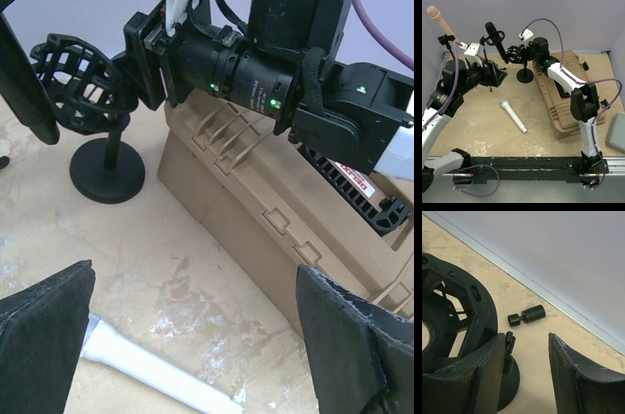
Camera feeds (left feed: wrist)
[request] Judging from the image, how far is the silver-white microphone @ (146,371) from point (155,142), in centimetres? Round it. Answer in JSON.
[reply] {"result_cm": 36}
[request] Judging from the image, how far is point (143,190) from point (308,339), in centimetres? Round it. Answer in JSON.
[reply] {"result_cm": 47}
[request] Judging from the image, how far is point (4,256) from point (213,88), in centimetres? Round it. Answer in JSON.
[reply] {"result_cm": 34}
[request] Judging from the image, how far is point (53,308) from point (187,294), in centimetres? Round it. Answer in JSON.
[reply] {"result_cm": 42}
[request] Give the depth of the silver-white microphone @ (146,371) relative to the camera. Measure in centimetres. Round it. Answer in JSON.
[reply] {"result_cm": 43}
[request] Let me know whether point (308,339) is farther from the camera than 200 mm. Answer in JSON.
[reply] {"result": false}
